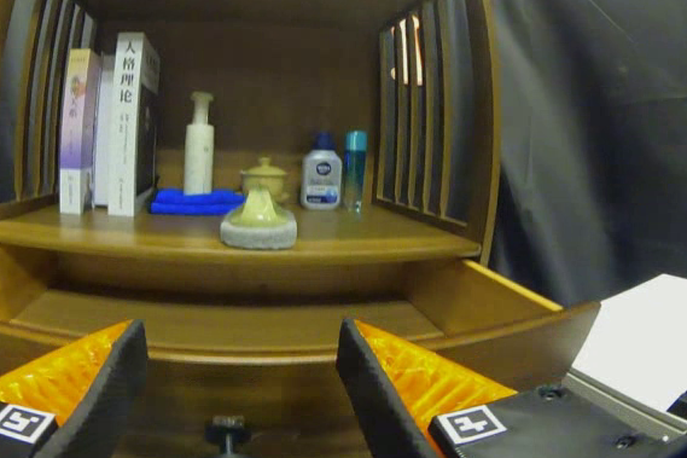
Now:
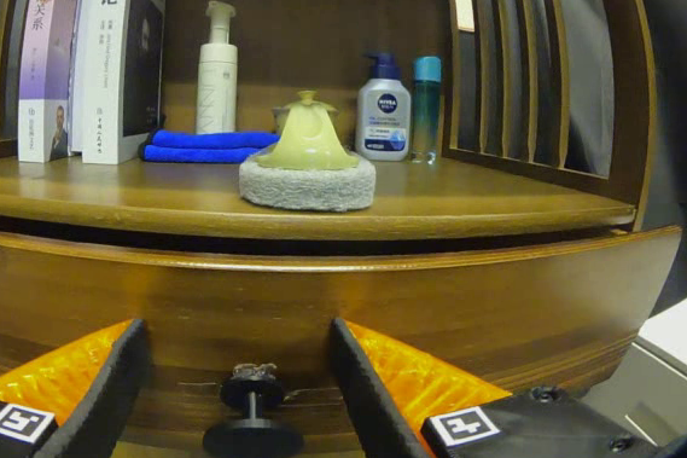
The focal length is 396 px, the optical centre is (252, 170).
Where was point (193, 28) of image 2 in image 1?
[180, 104]
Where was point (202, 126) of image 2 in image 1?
[188, 186]
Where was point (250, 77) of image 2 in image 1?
[223, 146]
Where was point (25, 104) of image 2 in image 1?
[66, 172]
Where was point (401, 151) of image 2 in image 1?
[334, 203]
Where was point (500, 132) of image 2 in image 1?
[409, 186]
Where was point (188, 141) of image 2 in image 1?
[181, 200]
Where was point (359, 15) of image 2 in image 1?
[308, 92]
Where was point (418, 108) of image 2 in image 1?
[347, 170]
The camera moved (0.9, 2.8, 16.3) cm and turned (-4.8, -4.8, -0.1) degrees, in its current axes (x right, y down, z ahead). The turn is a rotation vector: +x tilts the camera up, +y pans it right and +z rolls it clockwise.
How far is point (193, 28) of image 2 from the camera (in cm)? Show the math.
Match in image 1: (180, 104)
Lens distortion: too large to triangulate
Depth ≈ 49.0 cm
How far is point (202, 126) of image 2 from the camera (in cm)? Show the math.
Match in image 1: (188, 186)
Lens distortion: too large to triangulate
Depth ≈ 41.5 cm
